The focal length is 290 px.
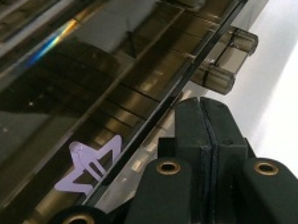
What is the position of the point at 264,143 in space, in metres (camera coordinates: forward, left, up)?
(0.154, -0.064, -0.018)

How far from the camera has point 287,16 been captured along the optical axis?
21.0 cm

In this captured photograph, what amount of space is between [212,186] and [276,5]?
19.3 cm

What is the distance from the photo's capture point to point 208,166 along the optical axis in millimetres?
77

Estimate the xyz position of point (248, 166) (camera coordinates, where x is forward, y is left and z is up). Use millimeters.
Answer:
(69, -24, -13)

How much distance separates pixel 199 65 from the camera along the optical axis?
117 millimetres

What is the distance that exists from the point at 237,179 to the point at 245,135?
0.093 m

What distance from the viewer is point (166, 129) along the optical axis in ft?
0.327

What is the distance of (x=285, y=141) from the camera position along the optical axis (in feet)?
0.505

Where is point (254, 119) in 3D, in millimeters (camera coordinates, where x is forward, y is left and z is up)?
(163, -62, -5)

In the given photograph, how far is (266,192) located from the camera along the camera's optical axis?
5.9 cm

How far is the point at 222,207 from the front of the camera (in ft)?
0.258

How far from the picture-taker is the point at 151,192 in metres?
0.062

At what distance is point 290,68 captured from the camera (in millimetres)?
182
